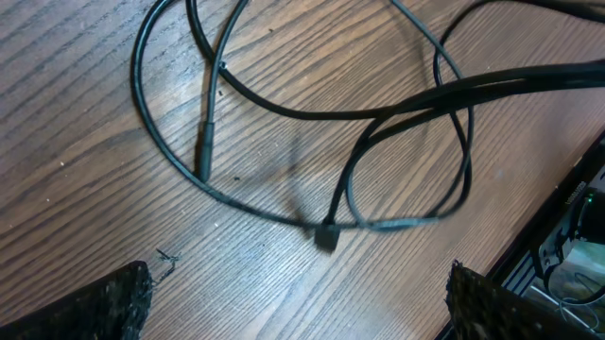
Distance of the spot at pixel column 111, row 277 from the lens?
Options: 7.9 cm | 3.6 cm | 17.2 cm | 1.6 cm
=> 7.9 cm
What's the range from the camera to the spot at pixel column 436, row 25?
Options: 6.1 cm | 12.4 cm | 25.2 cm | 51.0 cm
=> 25.2 cm
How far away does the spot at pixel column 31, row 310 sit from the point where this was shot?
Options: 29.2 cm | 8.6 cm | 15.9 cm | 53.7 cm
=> 15.9 cm
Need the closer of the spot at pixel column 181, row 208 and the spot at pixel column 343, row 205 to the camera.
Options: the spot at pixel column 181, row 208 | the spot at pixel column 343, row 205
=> the spot at pixel column 181, row 208
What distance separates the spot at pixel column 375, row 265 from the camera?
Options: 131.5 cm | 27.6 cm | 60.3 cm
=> 27.6 cm
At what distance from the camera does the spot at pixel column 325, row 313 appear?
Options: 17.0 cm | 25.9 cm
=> 25.9 cm
